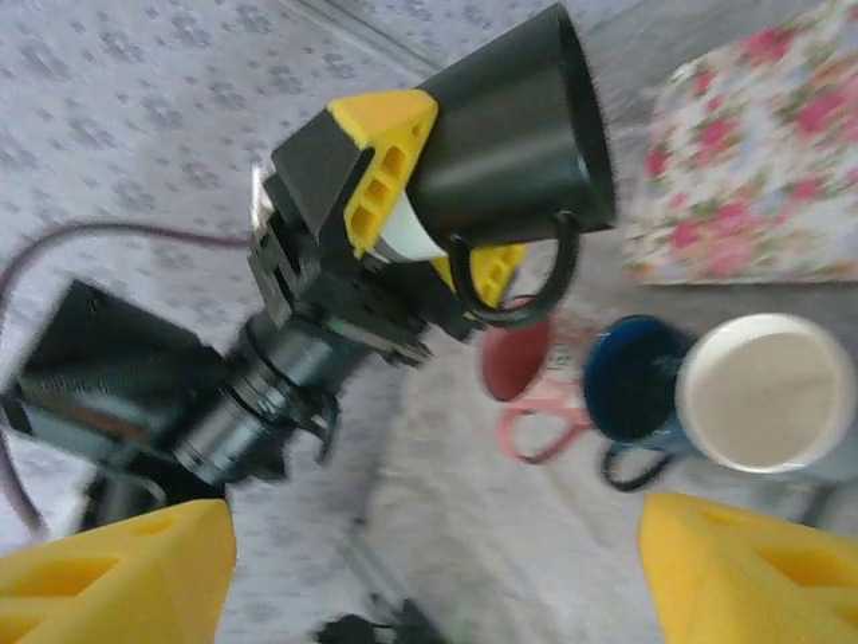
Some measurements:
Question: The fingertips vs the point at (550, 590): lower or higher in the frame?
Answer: higher

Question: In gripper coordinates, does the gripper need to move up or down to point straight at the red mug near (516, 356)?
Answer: down

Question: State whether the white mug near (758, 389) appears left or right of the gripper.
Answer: right

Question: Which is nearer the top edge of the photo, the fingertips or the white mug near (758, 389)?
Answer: the white mug near (758, 389)

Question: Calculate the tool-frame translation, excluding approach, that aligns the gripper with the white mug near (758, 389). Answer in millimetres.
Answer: right by 184mm, down by 87mm

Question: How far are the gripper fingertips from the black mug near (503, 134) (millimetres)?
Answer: 138mm

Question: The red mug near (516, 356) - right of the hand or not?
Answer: yes

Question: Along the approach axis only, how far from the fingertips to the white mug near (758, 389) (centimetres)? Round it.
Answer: 18cm

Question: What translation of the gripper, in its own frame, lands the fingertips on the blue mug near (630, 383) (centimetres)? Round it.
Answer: right by 16cm, down by 14cm, forward by 28cm

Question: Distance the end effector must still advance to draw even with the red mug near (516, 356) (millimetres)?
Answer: 329mm

